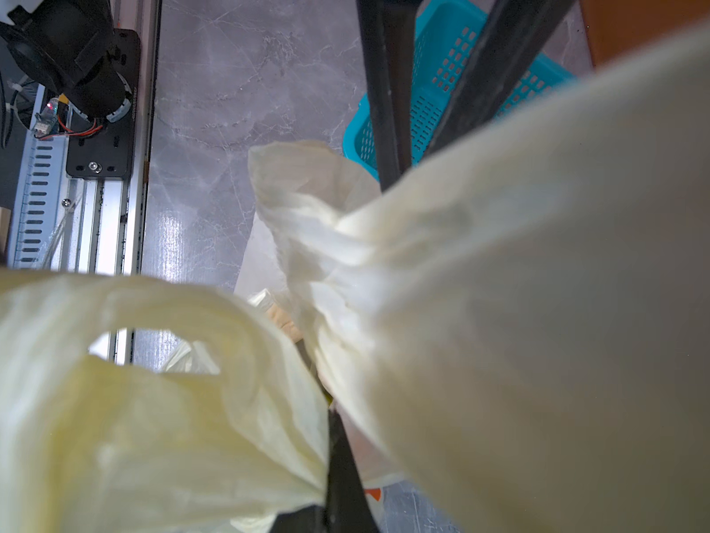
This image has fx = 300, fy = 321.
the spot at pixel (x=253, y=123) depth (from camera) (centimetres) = 40.2
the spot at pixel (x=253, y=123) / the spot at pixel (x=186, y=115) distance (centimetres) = 9.0
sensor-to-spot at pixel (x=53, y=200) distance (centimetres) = 32.6
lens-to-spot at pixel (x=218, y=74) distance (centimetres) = 40.2
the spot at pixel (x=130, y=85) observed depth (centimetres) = 36.0
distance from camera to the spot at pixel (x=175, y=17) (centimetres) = 40.0
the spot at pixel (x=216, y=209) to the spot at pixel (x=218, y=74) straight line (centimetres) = 18.8
